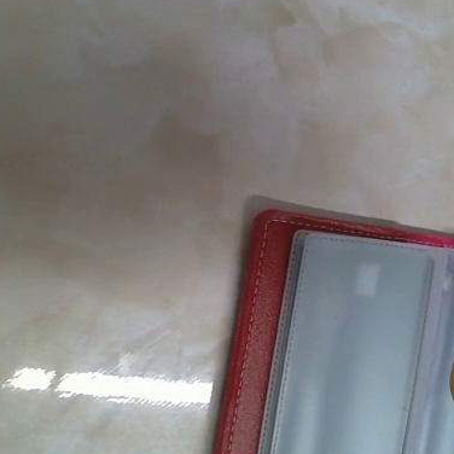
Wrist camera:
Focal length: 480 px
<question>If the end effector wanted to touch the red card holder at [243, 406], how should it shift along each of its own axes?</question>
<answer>0.4 in to the right; 2.5 in down; 1.6 in forward</answer>
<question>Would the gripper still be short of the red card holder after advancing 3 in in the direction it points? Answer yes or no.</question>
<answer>no</answer>
